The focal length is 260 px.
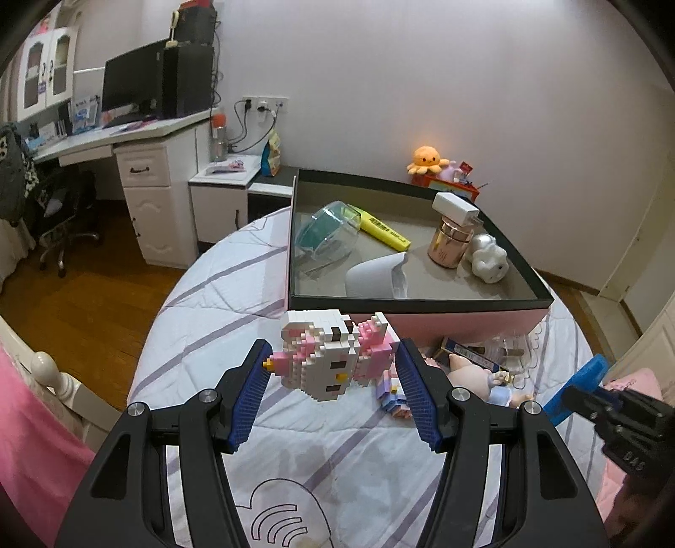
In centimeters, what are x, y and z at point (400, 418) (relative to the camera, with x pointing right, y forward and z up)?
(4.9, 16.2, -10.1)

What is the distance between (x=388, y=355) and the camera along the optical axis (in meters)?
0.109

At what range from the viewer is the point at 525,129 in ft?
3.319

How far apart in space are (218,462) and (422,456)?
150 mm

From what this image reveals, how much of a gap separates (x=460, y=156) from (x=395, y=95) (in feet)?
1.614

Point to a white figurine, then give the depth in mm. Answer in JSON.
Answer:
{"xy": [488, 257], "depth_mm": 273}

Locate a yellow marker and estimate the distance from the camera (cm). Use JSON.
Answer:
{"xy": [384, 229], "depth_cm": 31.7}

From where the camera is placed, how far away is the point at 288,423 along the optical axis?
0.148m

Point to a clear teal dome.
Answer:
(330, 237)

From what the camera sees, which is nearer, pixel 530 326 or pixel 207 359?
pixel 207 359

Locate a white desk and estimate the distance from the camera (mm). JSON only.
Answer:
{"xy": [142, 168], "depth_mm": 787}

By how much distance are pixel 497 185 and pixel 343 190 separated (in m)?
1.441

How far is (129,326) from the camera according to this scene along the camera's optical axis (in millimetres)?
873

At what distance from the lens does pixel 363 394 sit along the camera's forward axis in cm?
17.3

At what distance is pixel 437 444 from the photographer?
6.1cm

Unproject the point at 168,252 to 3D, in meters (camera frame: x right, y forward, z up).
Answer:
(-0.800, 1.102, 0.121)

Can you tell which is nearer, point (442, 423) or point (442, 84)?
point (442, 423)

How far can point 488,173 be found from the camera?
1245mm

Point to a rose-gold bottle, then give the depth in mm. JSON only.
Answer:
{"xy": [449, 246], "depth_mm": 285}

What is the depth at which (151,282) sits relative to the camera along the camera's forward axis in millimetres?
1069

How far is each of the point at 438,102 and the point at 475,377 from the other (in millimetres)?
1373

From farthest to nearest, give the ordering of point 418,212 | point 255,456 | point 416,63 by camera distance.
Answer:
point 416,63 > point 418,212 > point 255,456
